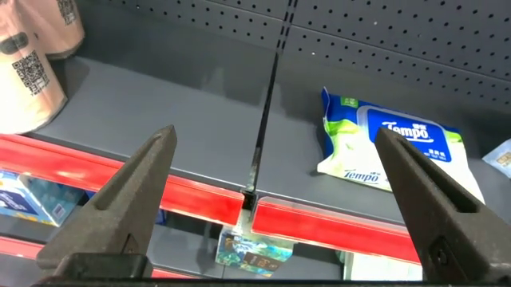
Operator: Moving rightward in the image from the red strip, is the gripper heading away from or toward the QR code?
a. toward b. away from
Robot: b.
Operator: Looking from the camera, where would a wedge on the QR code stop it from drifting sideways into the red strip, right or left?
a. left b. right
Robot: b.
